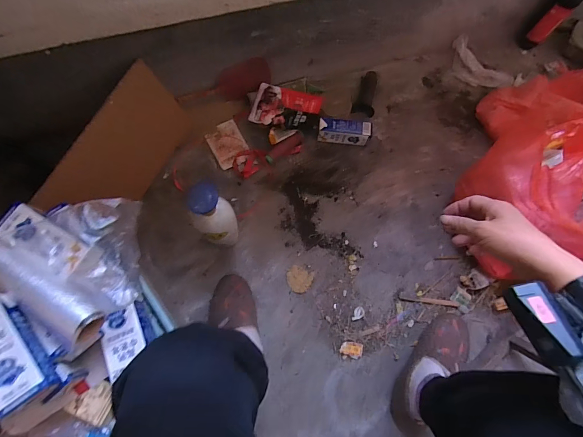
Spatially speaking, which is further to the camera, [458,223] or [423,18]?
[423,18]

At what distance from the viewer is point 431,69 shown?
3.176 feet

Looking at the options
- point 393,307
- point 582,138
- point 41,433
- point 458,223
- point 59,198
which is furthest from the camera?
point 393,307

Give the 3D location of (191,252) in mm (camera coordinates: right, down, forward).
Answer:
(-231, 80, 762)

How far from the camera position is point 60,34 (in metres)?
0.600

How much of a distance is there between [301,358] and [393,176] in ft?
1.613

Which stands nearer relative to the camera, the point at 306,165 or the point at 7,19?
the point at 7,19

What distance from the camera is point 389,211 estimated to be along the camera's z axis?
2.649 ft

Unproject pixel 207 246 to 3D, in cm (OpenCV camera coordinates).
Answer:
(-19.6, 6.5, 76.7)

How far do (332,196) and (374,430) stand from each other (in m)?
0.512

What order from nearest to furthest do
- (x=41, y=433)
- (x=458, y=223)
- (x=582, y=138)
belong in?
(x=458, y=223)
(x=41, y=433)
(x=582, y=138)

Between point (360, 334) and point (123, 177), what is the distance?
626mm

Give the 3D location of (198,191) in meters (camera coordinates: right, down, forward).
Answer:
(-0.151, -0.043, 0.534)

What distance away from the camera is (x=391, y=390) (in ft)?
2.251

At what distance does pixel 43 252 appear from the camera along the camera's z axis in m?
0.439

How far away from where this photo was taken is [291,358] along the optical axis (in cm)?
70.1

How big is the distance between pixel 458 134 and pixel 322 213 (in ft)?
1.452

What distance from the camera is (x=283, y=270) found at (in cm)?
75.4

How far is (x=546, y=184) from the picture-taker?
0.557 meters

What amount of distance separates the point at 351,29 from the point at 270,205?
1.534ft

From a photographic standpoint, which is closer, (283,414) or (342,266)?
(283,414)

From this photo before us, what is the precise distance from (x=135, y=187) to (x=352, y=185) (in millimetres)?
522

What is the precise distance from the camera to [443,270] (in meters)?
0.766
